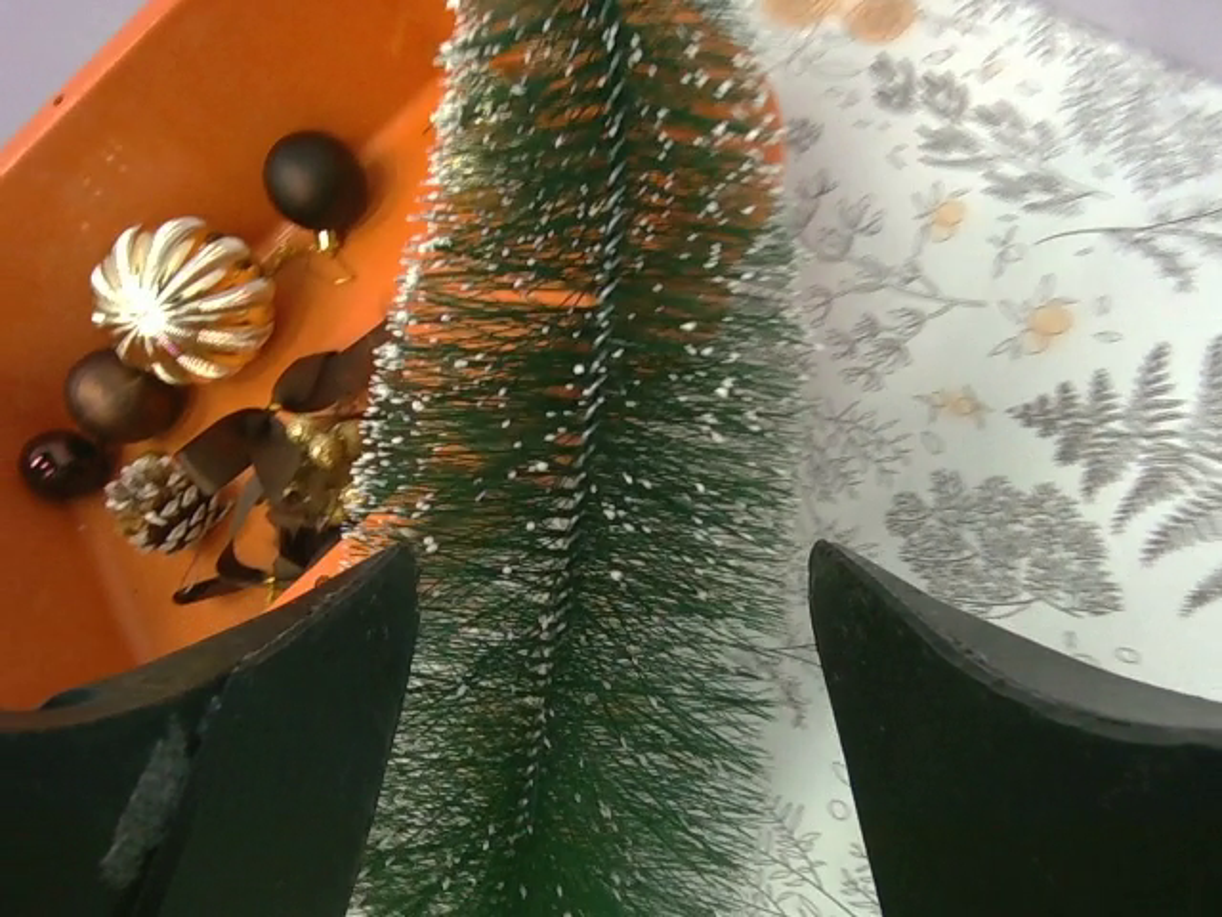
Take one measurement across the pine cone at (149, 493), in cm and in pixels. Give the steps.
Real size ~ 4.4 cm
Edges: (124, 468), (195, 539)
Size in pixels = sqrt((195 - 124)**2 + (539 - 468)**2) = 100 px
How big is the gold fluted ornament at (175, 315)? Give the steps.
Real size ~ 6.9 cm
Edges: (149, 371), (215, 233)
Size in pixels = sqrt((215 - 149)**2 + (371 - 233)**2) = 153 px
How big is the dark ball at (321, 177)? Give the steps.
Real size ~ 4.5 cm
Edges: (284, 215), (350, 149)
Size in pixels = sqrt((350 - 284)**2 + (215 - 149)**2) = 93 px
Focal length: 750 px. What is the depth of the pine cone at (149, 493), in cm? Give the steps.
Distance = focal length * real size / size in pixels = 750 * 4.4 / 100 = 33.0 cm
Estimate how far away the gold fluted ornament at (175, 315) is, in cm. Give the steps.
Distance = focal length * real size / size in pixels = 750 * 6.9 / 153 = 33.8 cm
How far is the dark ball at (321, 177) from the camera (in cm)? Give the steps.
Distance = focal length * real size / size in pixels = 750 * 4.5 / 93 = 36.3 cm
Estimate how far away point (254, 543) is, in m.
0.31
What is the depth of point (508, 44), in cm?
17.1
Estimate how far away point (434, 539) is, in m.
0.18
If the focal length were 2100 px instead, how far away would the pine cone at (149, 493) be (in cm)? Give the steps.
Distance = focal length * real size / size in pixels = 2100 * 4.4 / 100 = 92.4 cm
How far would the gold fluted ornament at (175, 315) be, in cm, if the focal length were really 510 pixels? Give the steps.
Distance = focal length * real size / size in pixels = 510 * 6.9 / 153 = 23.0 cm
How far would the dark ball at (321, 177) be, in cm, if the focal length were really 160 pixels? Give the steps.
Distance = focal length * real size / size in pixels = 160 * 4.5 / 93 = 7.7 cm
